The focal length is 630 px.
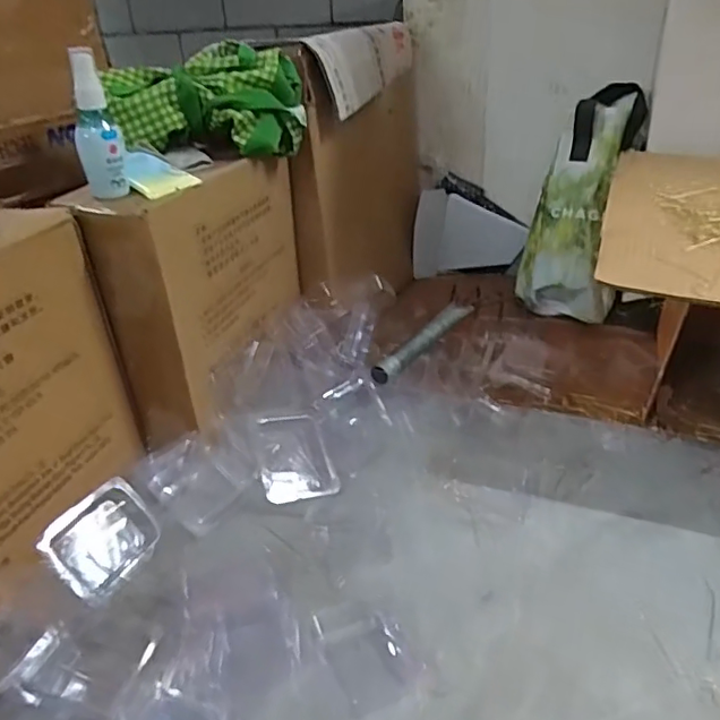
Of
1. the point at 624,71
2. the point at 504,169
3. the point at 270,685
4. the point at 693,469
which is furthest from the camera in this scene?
the point at 504,169

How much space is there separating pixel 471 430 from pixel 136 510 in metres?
0.34

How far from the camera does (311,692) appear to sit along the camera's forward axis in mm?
439

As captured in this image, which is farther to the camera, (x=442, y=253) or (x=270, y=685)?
(x=442, y=253)

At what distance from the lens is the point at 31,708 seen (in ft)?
1.45

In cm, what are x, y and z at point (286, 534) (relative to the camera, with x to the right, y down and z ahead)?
(-6.5, 15.5, 55.9)

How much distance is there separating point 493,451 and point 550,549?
0.13 metres

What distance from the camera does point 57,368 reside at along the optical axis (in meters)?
0.55

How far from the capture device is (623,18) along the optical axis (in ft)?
2.86

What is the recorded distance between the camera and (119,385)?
24.45 inches

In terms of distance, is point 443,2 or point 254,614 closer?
point 254,614

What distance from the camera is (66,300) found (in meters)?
0.55

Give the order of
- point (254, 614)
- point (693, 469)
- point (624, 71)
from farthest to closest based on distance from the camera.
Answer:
1. point (624, 71)
2. point (693, 469)
3. point (254, 614)

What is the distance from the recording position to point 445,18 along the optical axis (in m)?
0.95

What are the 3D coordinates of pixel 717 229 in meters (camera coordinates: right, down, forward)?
(0.333, -0.122, 0.589)

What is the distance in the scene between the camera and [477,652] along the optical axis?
0.46 metres

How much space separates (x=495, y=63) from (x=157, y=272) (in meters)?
0.66

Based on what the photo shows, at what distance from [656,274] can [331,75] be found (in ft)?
1.42

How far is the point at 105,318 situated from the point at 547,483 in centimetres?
45.2

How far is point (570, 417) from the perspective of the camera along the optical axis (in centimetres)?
70.7

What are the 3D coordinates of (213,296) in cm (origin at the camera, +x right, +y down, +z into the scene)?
(-15.0, -6.5, 64.6)

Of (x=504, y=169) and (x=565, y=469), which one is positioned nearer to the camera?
(x=565, y=469)

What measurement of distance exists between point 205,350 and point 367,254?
1.188ft
